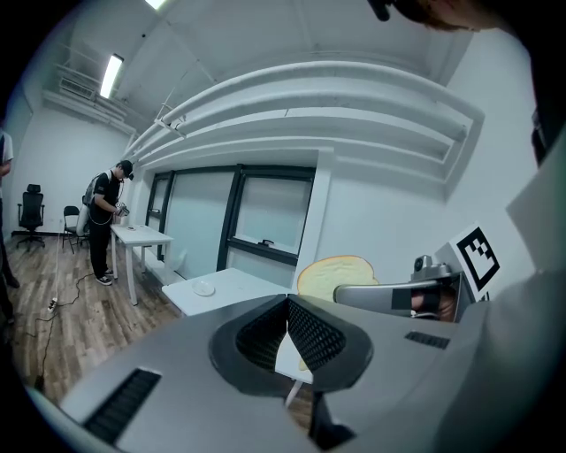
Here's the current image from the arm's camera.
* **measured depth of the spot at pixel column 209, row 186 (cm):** 163.0
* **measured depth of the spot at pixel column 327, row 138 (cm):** 89.2
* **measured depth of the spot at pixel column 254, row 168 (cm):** 134.5
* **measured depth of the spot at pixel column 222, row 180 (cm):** 155.7
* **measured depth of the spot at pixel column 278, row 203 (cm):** 130.4
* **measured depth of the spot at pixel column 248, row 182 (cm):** 142.1
